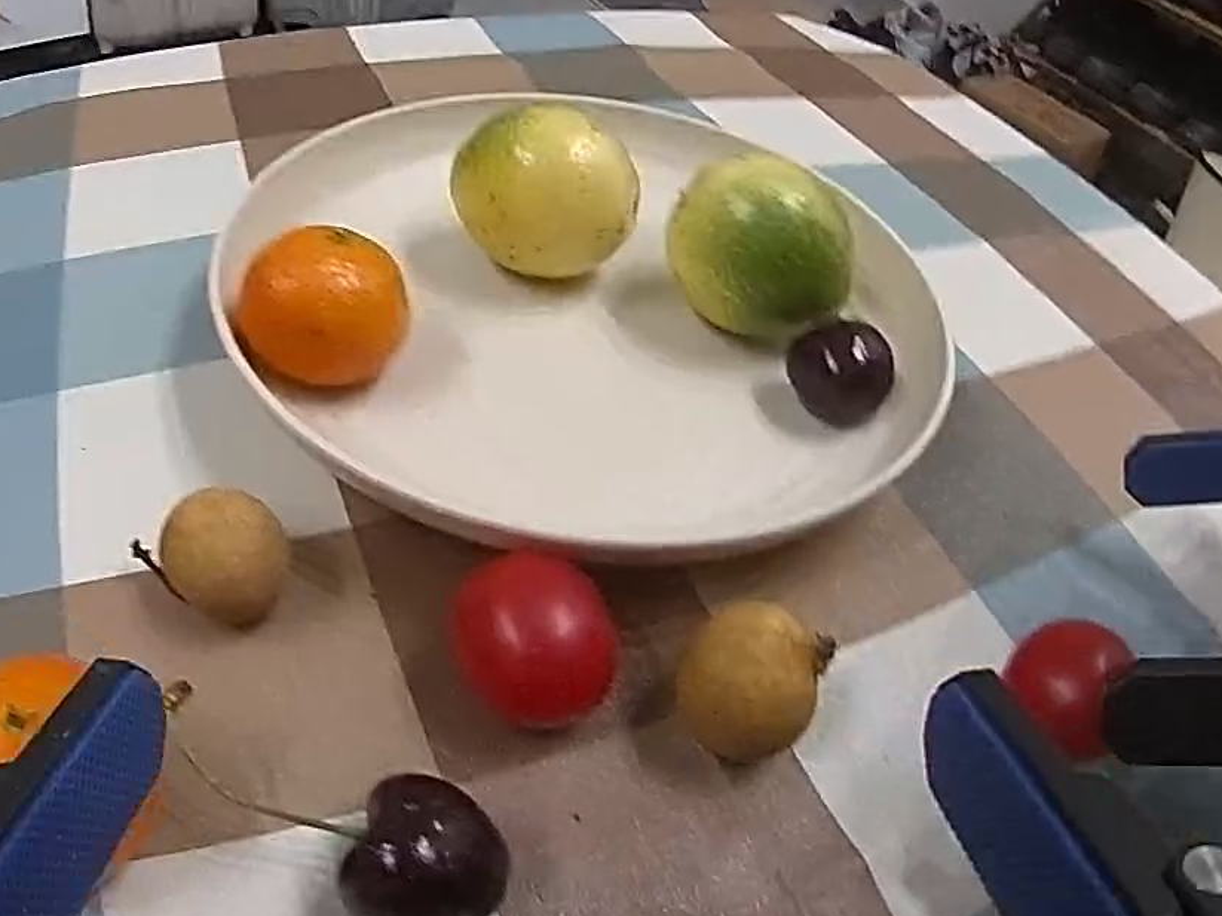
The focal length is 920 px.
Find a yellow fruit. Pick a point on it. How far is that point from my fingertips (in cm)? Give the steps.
Where the fingertips would meet: at (540, 643), depth: about 13.1 cm
Yellow fruit: at (547, 190), depth: about 27.9 cm
Forward = object depth - fingertip depth = 27.9 - 13.1 = 14.8 cm
Right of the fingertips: about 0.2 cm
Down from the fingertips: about -10.1 cm
Total distance = sqrt(forward^2 + right^2 + down^2) = sqrt(14.8^2 + 0.2^2 + (-10.1)^2) = 17.9 cm
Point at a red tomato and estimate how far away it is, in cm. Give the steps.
Position in the image: (533, 636)
Edges: (486, 559), (582, 720)
Apparent span = sqrt((582 - 486)^2 + (720 - 559)^2) = 187 px
Real span: about 3.8 cm
Depth = focal length * real span / apparent span = 920 * 3.8 / 187 = 18.7 cm
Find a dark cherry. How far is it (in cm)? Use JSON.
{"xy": [420, 855], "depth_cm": 14.0}
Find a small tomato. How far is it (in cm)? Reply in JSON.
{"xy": [1066, 683], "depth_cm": 17.3}
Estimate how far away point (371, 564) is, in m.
0.216
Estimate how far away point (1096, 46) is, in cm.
151.0
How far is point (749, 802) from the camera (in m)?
0.178
